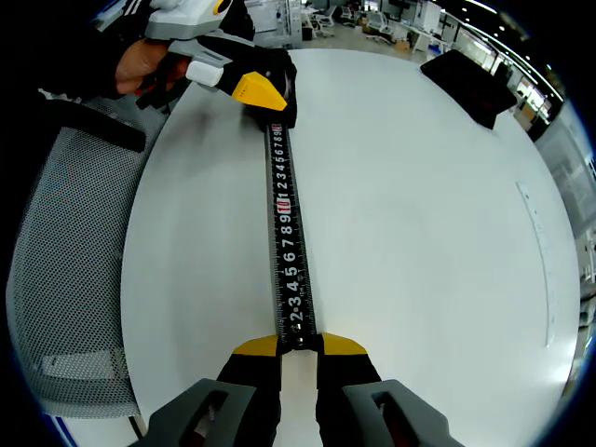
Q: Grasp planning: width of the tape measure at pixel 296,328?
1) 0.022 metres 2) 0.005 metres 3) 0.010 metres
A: 1
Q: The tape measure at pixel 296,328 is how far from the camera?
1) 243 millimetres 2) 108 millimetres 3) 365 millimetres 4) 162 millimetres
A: 2
